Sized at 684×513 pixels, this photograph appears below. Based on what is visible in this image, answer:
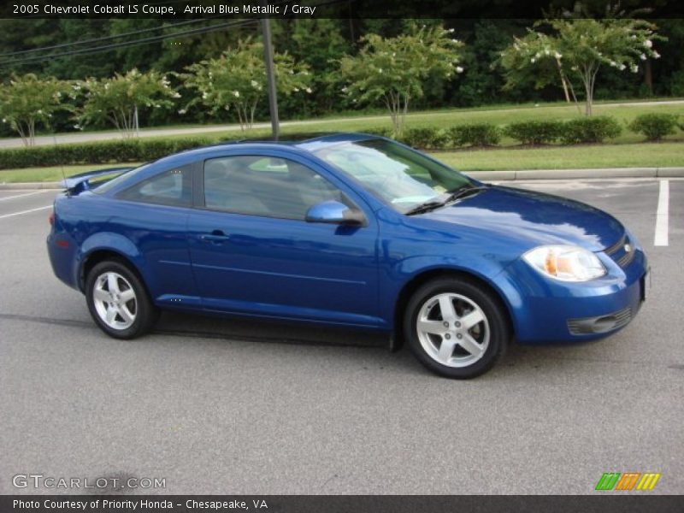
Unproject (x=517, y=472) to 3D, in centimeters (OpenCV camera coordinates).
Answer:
(80, 98, 334)

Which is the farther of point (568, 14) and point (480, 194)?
point (568, 14)

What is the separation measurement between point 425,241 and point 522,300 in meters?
0.66

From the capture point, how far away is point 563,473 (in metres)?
3.31

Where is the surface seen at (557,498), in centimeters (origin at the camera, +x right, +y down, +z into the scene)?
(91, 103, 311)

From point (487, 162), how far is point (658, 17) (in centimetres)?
3355

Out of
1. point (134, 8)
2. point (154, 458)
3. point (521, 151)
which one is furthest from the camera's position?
point (134, 8)

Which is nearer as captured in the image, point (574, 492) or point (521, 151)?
point (574, 492)

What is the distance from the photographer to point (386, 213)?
457cm

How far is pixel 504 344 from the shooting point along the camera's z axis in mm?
4262

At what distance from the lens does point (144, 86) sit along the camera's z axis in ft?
87.0

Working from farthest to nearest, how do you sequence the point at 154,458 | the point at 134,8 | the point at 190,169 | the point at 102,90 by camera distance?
the point at 134,8 > the point at 102,90 > the point at 190,169 > the point at 154,458

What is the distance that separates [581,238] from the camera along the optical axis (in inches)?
172

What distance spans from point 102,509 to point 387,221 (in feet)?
7.47

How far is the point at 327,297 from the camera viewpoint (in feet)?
15.5

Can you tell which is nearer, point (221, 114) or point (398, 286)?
point (398, 286)

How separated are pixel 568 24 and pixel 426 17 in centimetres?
2855

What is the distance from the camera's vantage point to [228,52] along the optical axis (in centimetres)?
2772

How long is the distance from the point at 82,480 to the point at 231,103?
81.6 ft

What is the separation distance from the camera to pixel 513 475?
3.32m

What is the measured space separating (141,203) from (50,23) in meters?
63.6

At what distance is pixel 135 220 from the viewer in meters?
5.40

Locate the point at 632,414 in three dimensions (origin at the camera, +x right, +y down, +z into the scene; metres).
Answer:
(1.52, 0.83, 3.84)
